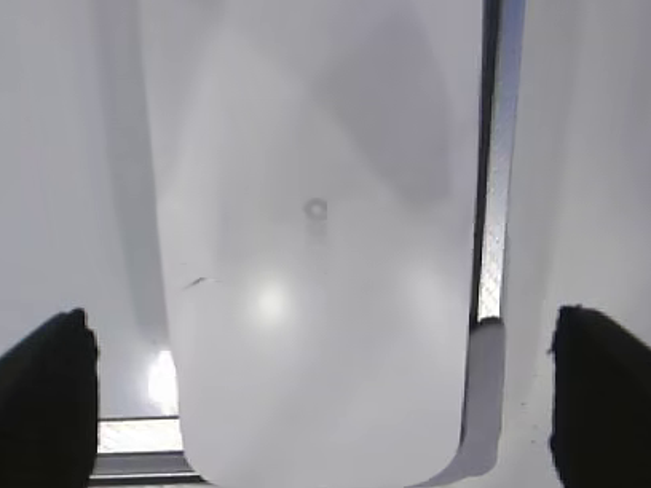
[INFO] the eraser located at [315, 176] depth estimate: 6.0 in.
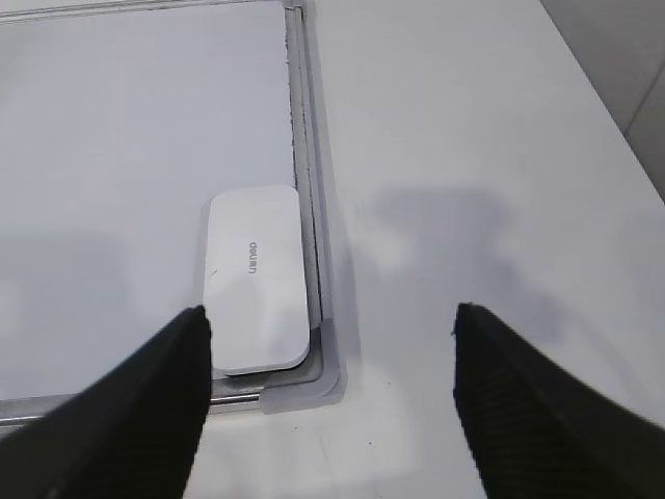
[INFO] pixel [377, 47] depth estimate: 19.9 in.
